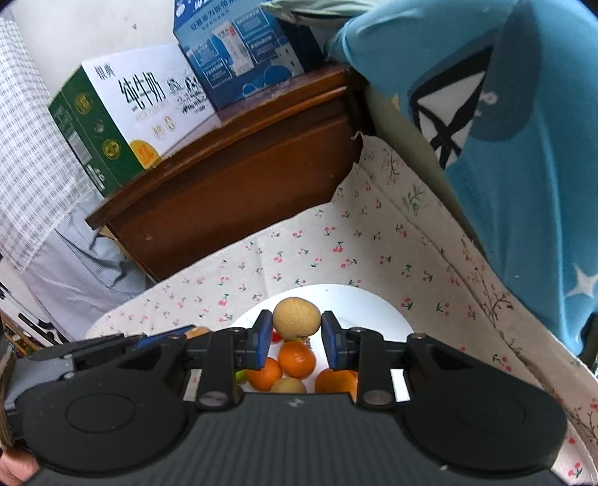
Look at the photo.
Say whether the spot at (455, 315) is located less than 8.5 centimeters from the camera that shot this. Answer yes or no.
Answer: no
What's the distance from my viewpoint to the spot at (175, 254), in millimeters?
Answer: Approximately 456 millimeters.
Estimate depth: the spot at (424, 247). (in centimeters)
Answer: It's about 22.6 centimeters away.
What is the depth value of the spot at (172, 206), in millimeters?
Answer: Its depth is about 394 millimeters.
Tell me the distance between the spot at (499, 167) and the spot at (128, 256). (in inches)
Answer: That's roughly 29.0 inches.
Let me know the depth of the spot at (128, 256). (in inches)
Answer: 24.4 inches.
